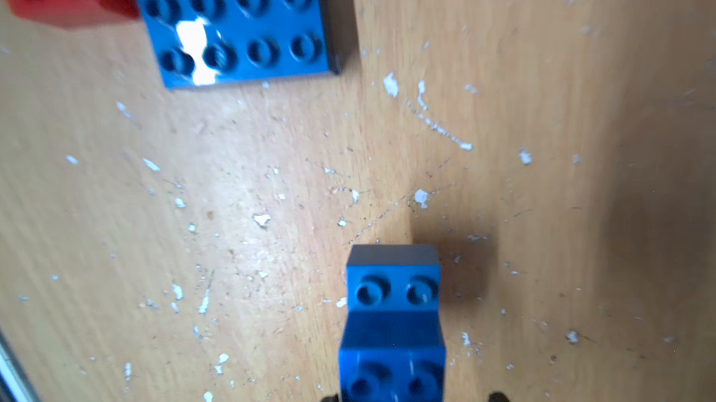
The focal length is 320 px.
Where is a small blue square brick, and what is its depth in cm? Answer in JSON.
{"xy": [393, 393], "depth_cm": 9.3}
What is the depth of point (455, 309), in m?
0.17
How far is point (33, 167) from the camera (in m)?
0.15
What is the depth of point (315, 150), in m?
0.15
